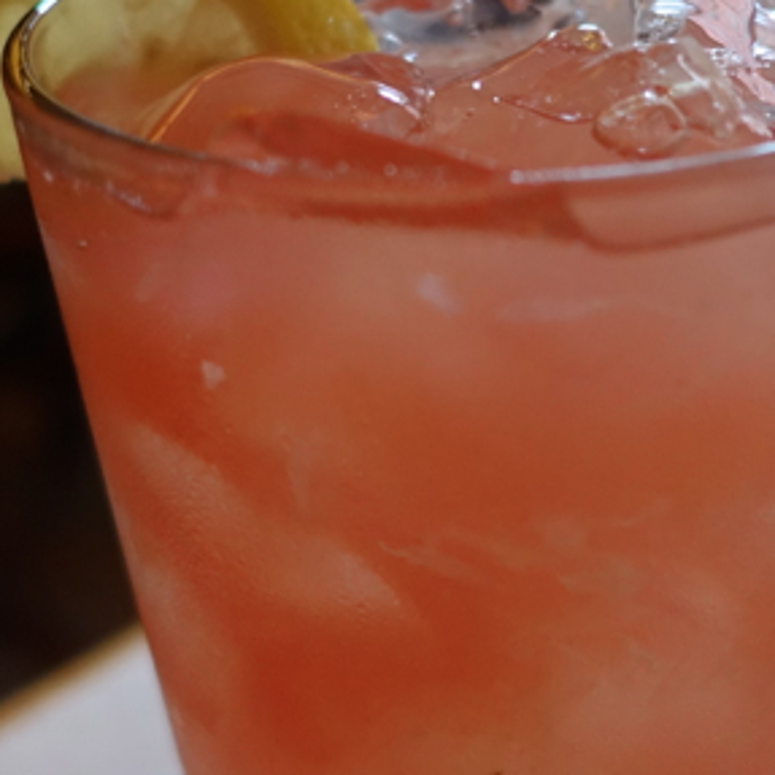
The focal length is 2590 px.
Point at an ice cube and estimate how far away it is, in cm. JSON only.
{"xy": [595, 106], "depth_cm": 23.9}
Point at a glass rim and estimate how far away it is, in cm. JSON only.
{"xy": [560, 176], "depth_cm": 20.5}
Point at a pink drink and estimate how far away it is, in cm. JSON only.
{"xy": [536, 630], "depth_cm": 22.3}
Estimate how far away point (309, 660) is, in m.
0.23
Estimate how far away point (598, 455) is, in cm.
21.7
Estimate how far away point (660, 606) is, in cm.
22.4
